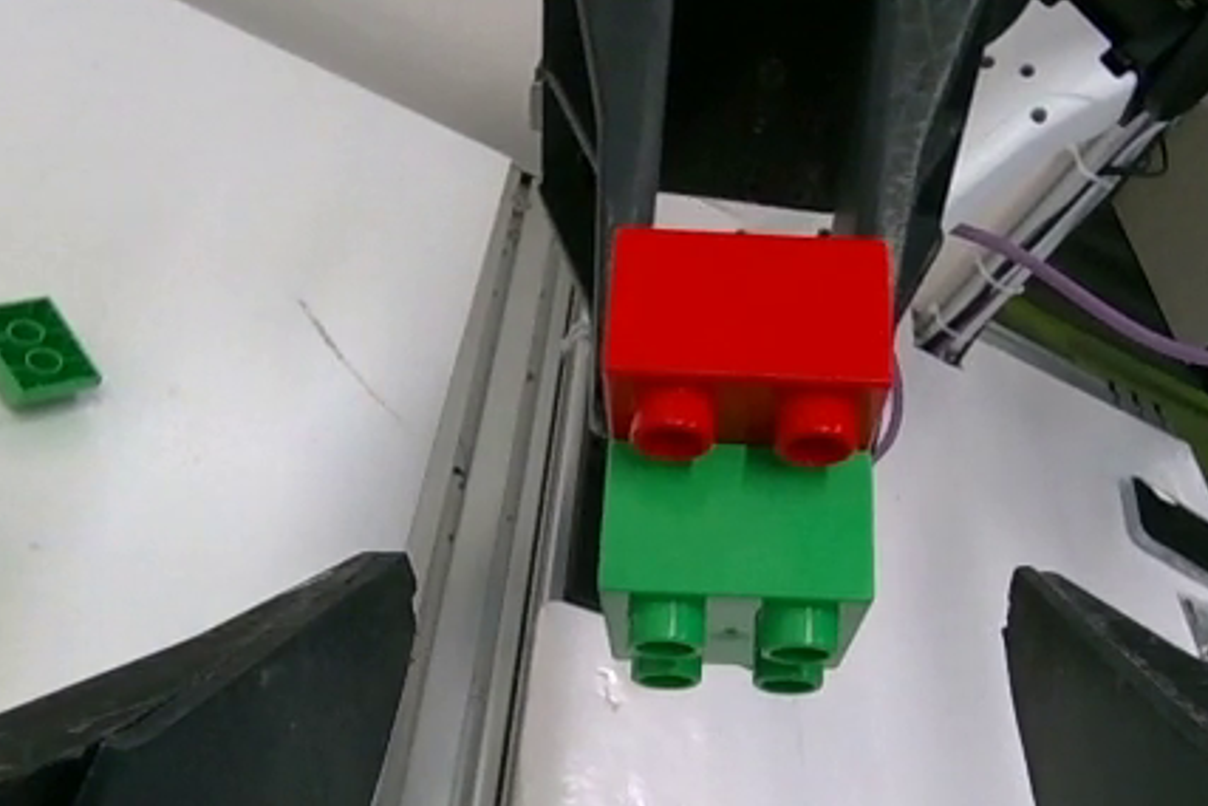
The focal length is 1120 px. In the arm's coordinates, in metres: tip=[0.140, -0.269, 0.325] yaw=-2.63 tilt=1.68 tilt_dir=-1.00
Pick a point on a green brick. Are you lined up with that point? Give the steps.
Green brick: pixel (734, 558)
Going straight down, the gripper lands at: (701, 589)
Gap right in the picture ≈ -0.005 m (measured parallel to the ground, though from here the point appears right of the landing spot)
Gap up in the picture ≈ -0.010 m (measured parallel to the ground, though from here the point appears above the landing spot)
Picture right, in the arm's axes = (cos(yaw), sin(yaw)) = (cos(-2.63), sin(-2.63)) = (-0.872, -0.490)
Picture up, in the arm's axes = (-sin(yaw), cos(yaw)) = (0.490, -0.872)
Move = gap right · picture right + gap up · picture up = -0.005 · (-0.872, -0.490) + (-0.010) · (0.490, -0.872) = (-0.001, 0.011) m
Target = tip + move = (0.140, -0.269) + (-0.001, 0.011) = (0.139, -0.258) m
Distance to move = √((-0.001)² + 0.011²) = 0.011 m
Lined up (within 0.02 m)? 0.011 < 0.02, so yes
